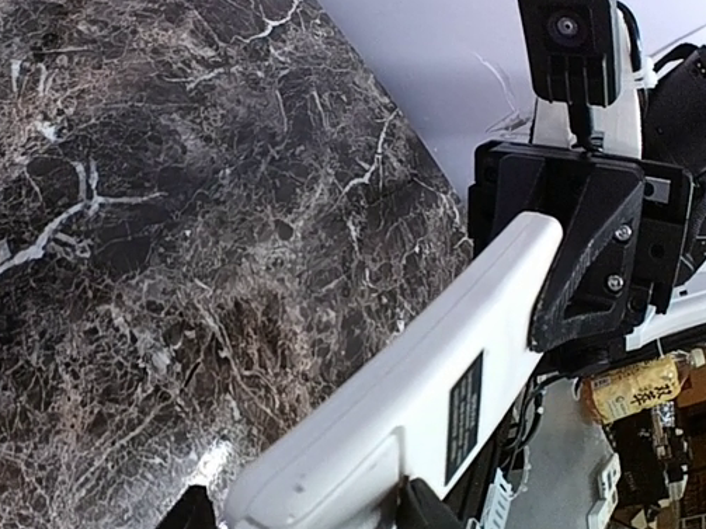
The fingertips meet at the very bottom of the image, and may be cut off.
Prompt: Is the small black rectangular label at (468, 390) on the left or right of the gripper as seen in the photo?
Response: Right

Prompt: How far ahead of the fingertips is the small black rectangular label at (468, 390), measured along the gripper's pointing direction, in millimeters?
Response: About 19 millimeters

